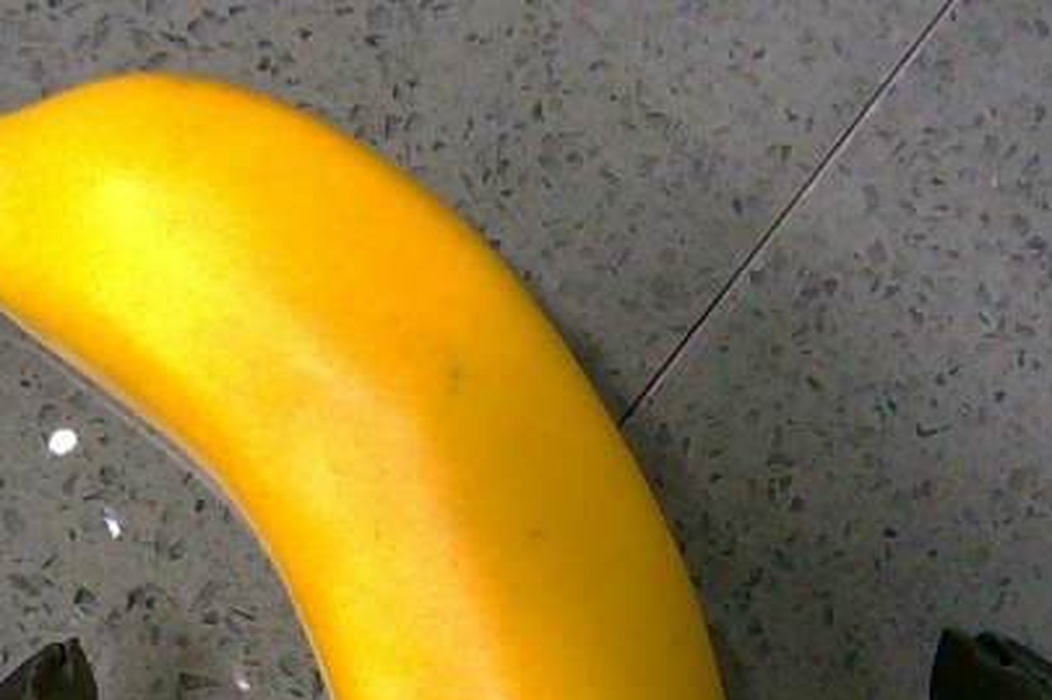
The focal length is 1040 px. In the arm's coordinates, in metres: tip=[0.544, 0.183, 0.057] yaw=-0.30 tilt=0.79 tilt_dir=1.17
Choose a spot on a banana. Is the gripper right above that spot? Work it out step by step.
Banana: pixel (243, 271)
Going straight down, the gripper lands at: (479, 661)
Error right in the picture: about -0.024 m
Error up in the picture: about 0.034 m
Picture right, in the arm's axes = (cos(yaw), sin(yaw)) = (cos(-0.30), sin(-0.30)) = (0.955, -0.296)
Picture up, in the arm's axes = (-sin(yaw), cos(yaw)) = (0.296, 0.955)
Move = error right * picture right + error up * picture up = -0.024 * (0.955, -0.296) + 0.034 * (0.296, 0.955) = (-0.013, 0.040) m
New position = tip + move = (0.544, 0.183) + (-0.013, 0.040) = (0.531, 0.223) m
Distance to move = sqrt((-0.013)^2 + 0.040^2) = 0.042 m
Lined up (within 0.02 m)? 0.042 >= 0.02, so no
